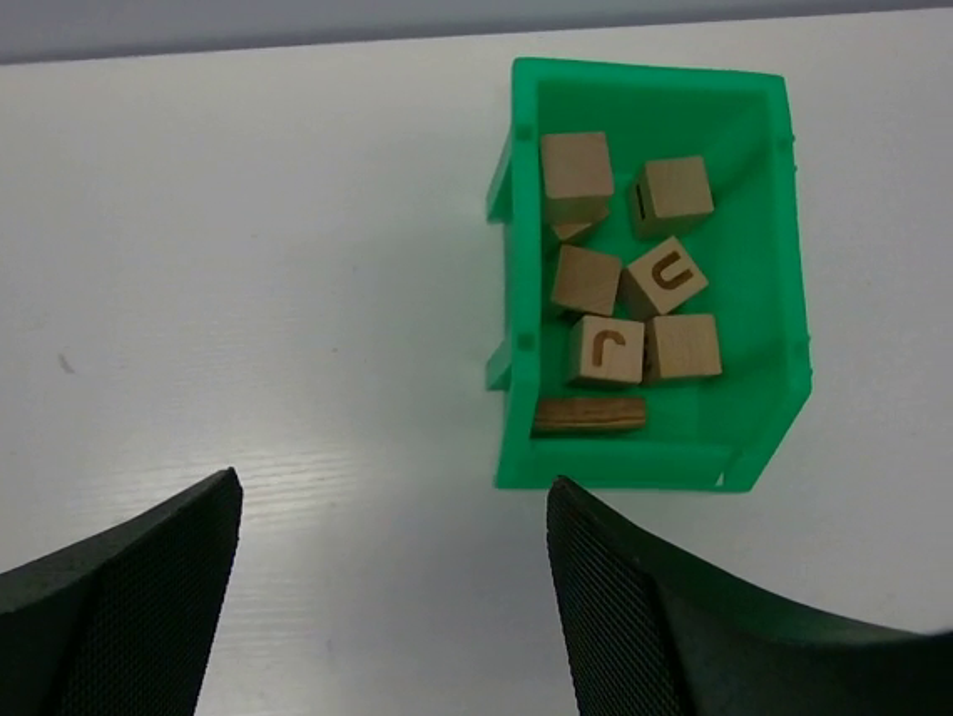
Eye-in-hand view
Query: If the gripper must avoid moving toward the plain tan wood block at (679, 342), should it shift right or left in the camera image?
Result: Left
Query: If the photo were rotated 90 degrees clockwise, which would be further left: the plain tan wood block at (679, 342) or the dash-marked wood block at (669, 196)?
Result: The plain tan wood block
Query: To tap the plain tan wood block at (679, 342) on the edge nearest to the gripper, which edge should the gripper aim for, left or right as seen by the camera?
Result: Left
